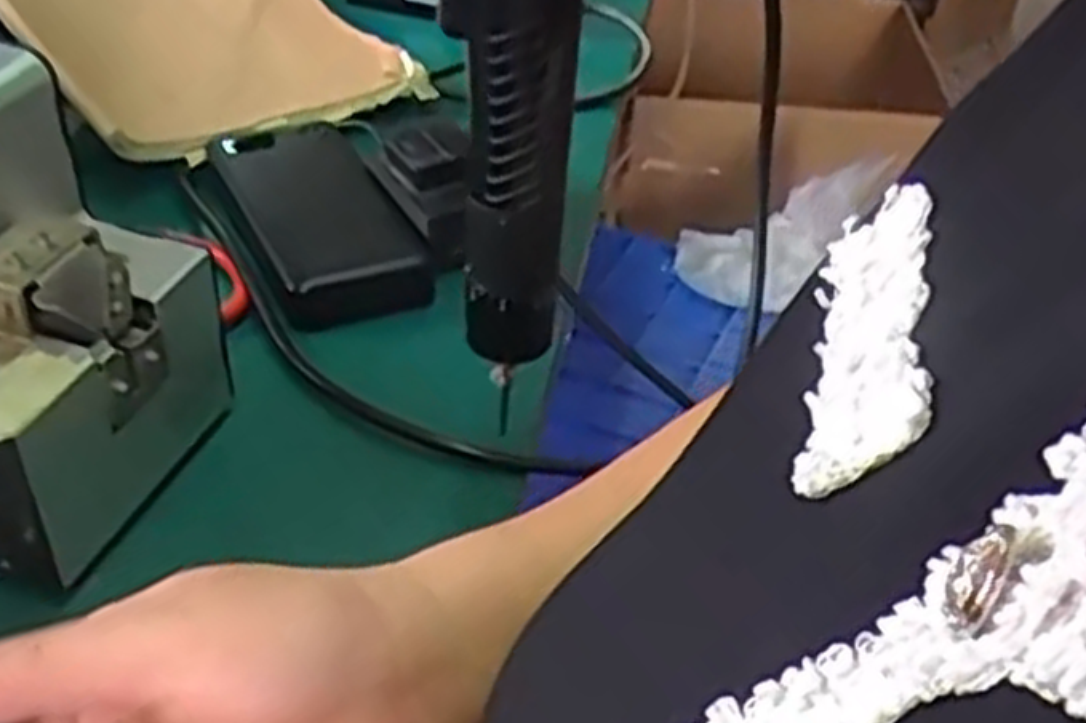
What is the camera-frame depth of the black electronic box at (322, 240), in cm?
61.7
